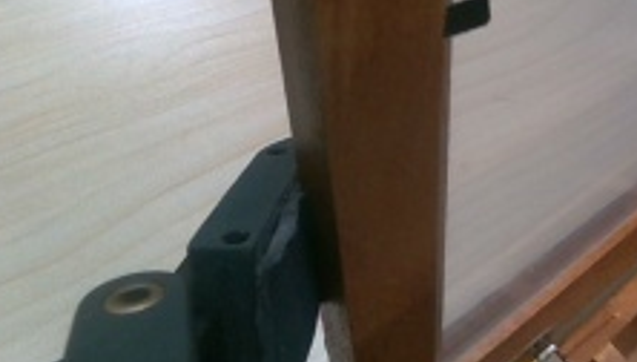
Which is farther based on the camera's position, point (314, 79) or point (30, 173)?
point (30, 173)

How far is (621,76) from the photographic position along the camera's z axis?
0.403ft

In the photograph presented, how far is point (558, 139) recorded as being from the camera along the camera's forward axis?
115mm

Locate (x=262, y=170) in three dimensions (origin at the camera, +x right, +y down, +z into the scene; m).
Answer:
(-0.007, -0.001, 0.089)

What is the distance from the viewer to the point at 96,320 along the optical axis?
0.07 meters

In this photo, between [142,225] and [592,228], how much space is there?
0.459ft

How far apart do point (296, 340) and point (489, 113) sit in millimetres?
42

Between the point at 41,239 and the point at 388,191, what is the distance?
0.16 meters

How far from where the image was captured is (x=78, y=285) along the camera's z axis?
0.660 feet

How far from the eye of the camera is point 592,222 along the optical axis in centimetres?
15.5

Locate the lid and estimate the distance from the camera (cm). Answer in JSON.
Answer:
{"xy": [368, 81], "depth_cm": 7.0}

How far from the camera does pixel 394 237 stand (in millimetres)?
85

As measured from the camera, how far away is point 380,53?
0.07 metres

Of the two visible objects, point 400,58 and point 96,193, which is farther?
point 96,193

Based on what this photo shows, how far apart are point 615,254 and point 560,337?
29 millimetres

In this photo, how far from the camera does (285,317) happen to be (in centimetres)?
7.9

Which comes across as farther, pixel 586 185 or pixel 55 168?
pixel 55 168

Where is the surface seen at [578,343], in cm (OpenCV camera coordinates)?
(6.7, 4.2, 15.4)
